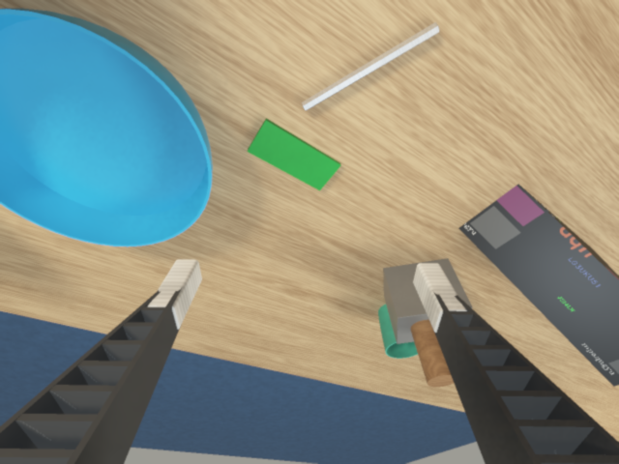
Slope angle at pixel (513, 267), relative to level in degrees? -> About 39 deg
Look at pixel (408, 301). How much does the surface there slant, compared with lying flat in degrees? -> About 90 deg
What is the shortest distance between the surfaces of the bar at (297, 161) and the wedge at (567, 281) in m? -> About 0.128 m
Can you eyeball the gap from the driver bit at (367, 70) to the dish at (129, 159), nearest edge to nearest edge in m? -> About 0.060 m
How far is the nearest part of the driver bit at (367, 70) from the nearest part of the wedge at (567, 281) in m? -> About 0.139 m
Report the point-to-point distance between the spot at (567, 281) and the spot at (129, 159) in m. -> About 0.339 m
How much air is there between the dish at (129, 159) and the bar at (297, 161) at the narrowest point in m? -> About 0.023 m
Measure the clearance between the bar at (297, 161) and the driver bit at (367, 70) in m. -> About 0.018 m
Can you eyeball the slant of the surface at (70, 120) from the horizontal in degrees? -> About 0 deg
